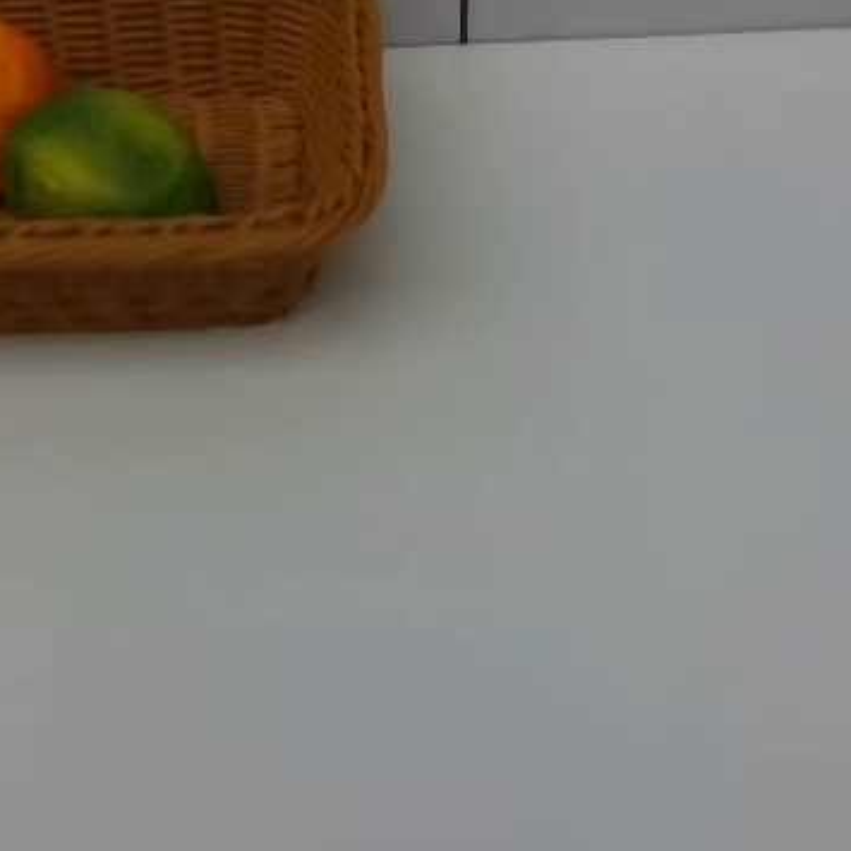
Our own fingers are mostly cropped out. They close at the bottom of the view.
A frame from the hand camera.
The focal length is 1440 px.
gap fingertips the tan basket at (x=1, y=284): 418 mm
